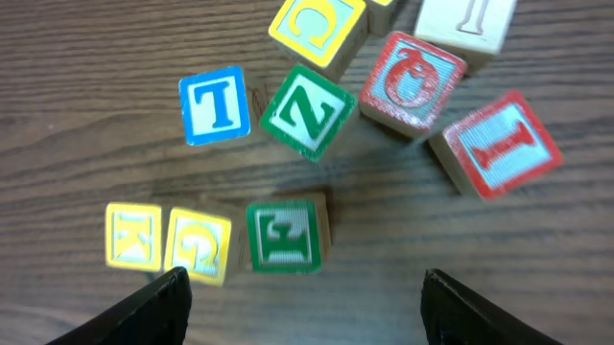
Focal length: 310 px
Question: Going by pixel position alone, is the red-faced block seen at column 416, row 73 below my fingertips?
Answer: no

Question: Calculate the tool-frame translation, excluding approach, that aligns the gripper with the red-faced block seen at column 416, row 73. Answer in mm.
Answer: right: 41 mm, up: 56 mm

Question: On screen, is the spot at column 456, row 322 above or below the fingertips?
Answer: below

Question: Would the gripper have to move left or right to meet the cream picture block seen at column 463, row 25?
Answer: right

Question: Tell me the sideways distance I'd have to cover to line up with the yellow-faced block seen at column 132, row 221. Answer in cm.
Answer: left: 8 cm

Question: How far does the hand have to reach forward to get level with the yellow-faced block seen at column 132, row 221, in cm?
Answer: 5 cm

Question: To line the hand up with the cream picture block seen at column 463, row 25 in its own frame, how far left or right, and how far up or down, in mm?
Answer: right: 57 mm, up: 73 mm

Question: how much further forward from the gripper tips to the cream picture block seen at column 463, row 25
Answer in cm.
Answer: 5 cm

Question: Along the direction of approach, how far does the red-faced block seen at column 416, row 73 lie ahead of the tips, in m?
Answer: 0.05 m

